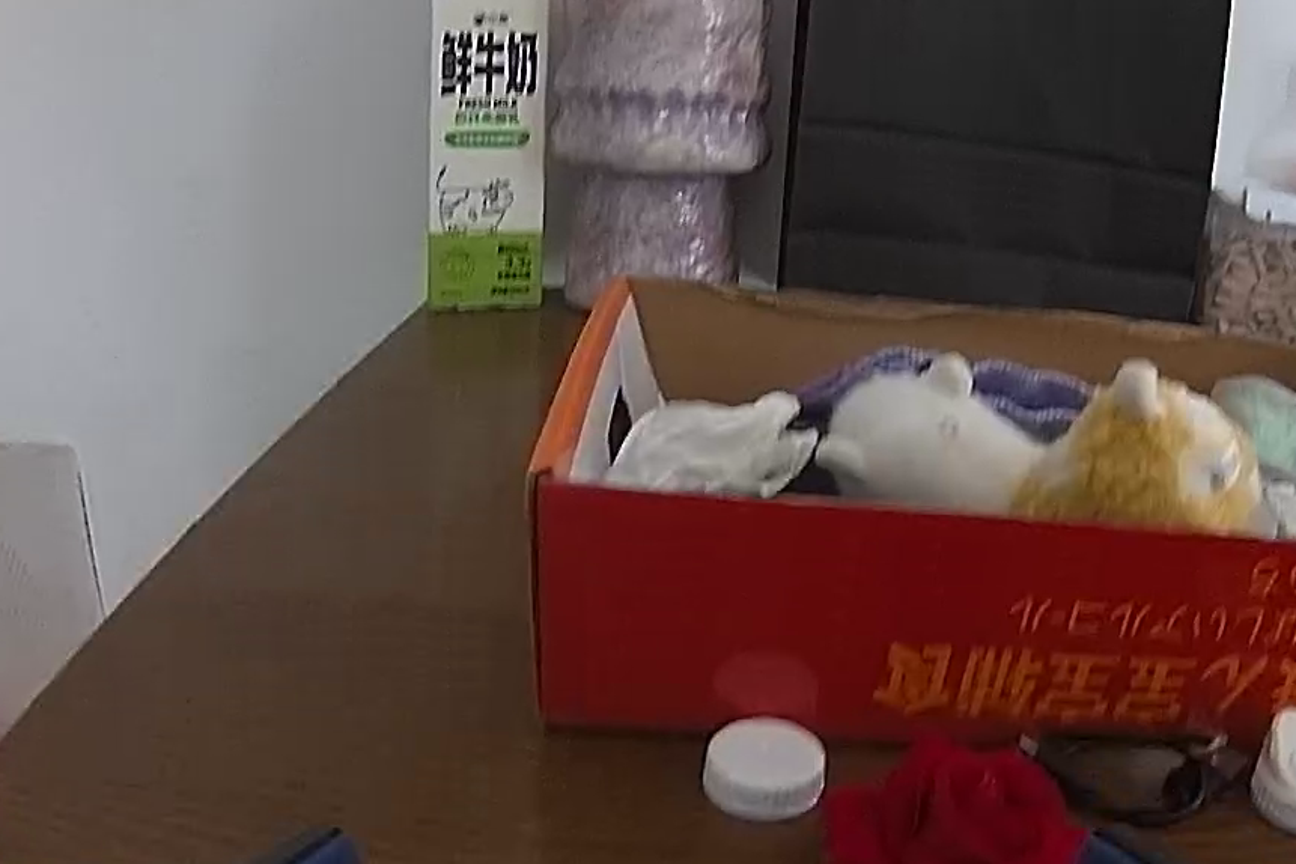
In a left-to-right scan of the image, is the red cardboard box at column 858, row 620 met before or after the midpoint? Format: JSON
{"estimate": "after"}
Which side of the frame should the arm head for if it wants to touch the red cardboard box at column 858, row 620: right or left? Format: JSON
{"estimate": "right"}
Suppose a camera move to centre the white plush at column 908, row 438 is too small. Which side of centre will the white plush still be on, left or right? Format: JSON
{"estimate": "right"}
